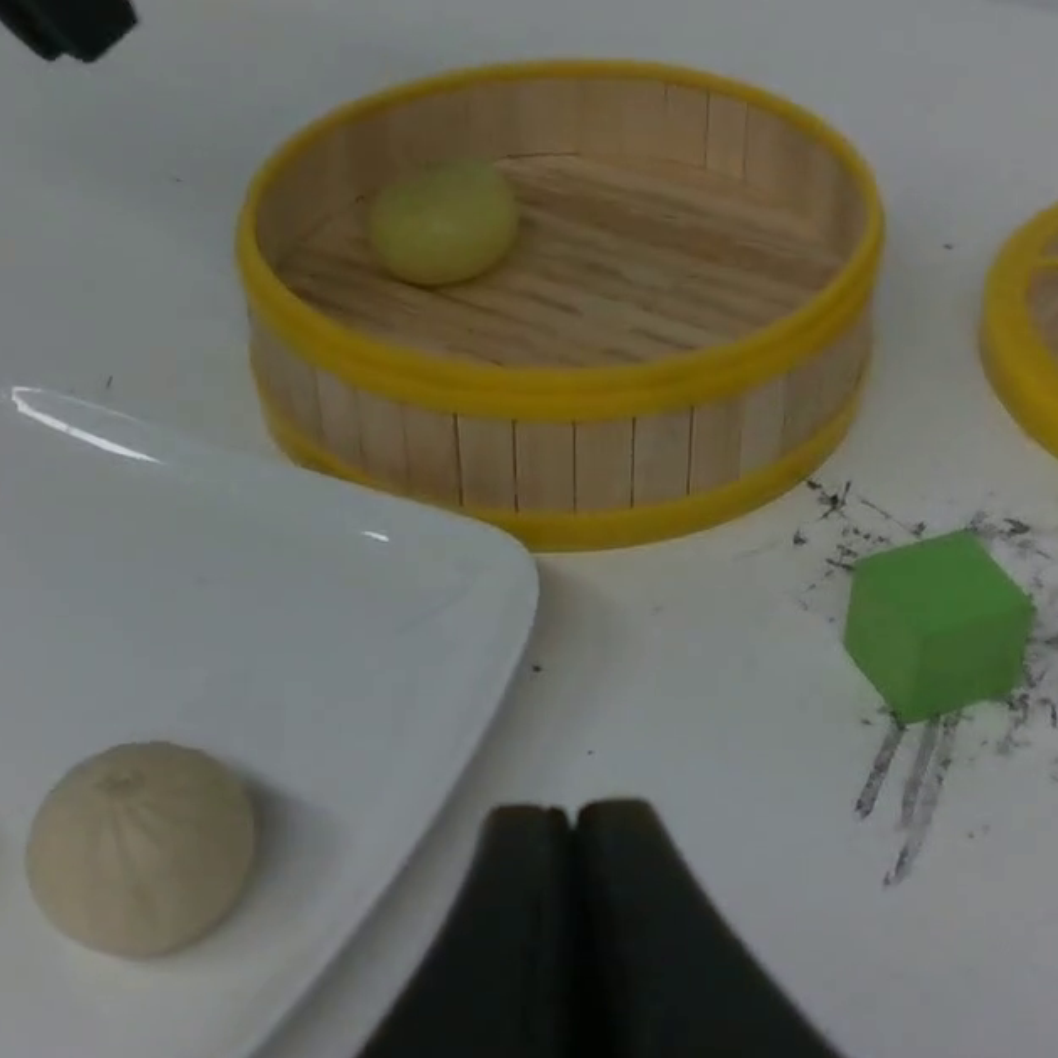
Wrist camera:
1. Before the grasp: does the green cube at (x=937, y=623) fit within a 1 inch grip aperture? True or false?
False.
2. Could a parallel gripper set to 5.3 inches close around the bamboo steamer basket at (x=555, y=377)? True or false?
False.
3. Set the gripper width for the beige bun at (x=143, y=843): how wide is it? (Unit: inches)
I'd put it at 2.2 inches.
